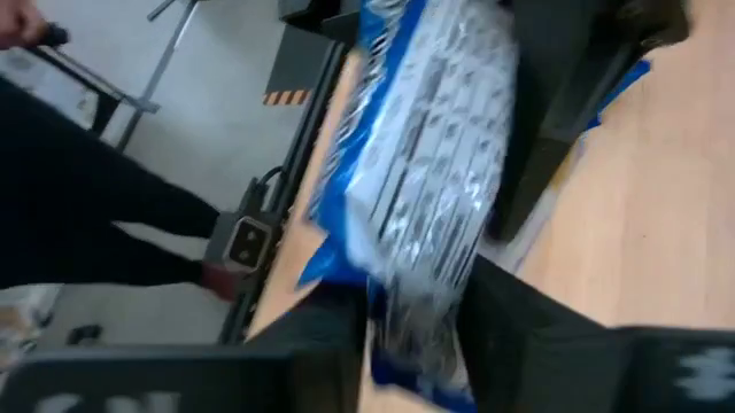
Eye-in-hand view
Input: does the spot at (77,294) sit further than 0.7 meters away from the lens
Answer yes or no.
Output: yes
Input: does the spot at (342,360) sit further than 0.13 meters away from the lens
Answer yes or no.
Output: no
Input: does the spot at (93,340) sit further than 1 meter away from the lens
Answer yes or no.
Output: yes
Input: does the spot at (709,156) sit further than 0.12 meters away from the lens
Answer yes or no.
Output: yes
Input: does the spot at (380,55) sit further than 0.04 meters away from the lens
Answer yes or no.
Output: yes
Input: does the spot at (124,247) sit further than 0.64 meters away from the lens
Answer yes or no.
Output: yes
